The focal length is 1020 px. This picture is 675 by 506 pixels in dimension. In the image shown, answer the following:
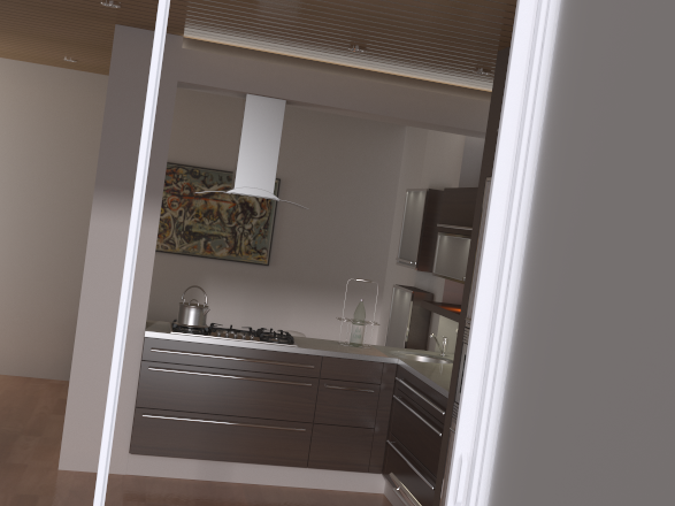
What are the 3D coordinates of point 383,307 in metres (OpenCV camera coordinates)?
(0.43, 0.51, 9.50)

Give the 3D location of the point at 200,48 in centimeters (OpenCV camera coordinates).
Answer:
(-83, -125, 630)

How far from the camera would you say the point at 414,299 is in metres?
7.35

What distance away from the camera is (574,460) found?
10.3 feet

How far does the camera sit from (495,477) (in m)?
3.11

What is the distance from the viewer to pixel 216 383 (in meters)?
6.33

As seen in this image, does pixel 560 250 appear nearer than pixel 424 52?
Yes

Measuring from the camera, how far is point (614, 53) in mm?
3102

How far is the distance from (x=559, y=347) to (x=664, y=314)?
37 centimetres

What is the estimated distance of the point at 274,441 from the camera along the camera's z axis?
21.0ft

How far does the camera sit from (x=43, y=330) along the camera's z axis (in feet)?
29.7

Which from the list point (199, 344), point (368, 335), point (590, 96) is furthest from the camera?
point (368, 335)

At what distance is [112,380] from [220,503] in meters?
3.25

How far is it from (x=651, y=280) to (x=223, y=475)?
3.92 metres

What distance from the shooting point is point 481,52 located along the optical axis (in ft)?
17.4

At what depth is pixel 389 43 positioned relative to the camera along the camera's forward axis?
5.44 meters

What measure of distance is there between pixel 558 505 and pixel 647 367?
520 millimetres

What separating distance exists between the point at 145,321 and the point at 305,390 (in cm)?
107

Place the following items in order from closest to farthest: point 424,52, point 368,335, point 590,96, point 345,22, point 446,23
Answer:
1. point 590,96
2. point 446,23
3. point 345,22
4. point 424,52
5. point 368,335

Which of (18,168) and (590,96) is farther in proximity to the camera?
(18,168)

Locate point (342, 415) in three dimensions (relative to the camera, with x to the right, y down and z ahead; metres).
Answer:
(0.03, 1.03, 6.48)

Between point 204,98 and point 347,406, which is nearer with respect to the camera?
point 347,406

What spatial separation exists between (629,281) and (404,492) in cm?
156
